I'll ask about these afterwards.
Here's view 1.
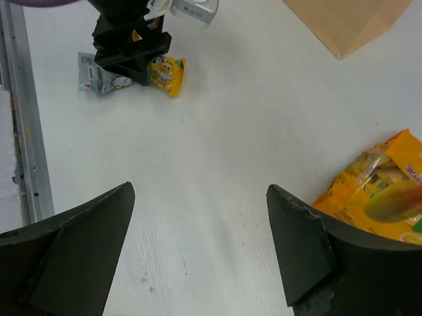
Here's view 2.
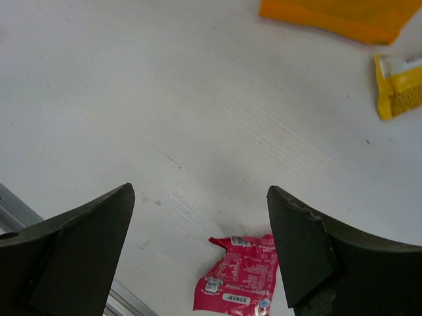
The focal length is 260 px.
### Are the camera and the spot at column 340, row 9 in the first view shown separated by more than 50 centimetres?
no

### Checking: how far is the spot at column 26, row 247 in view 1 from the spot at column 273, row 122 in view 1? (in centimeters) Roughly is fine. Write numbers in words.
thirty-six centimetres

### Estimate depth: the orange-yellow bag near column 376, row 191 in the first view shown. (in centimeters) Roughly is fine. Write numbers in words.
thirty-one centimetres

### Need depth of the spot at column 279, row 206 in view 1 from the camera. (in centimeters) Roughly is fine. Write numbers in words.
thirteen centimetres

